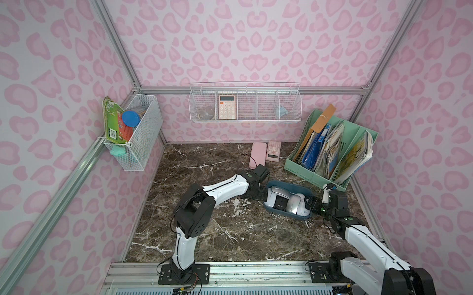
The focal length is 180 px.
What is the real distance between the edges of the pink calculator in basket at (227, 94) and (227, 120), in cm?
13.3
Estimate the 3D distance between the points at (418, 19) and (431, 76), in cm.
24.5
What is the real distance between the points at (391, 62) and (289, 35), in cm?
48.7
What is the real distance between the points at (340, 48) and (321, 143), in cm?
43.8
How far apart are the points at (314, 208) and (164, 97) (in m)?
0.961
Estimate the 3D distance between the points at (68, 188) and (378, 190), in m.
1.286
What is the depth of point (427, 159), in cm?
71.0
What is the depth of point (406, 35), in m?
0.764
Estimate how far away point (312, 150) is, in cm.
95.6
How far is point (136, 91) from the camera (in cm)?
91.6
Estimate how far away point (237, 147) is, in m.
1.213
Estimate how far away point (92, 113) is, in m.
0.683
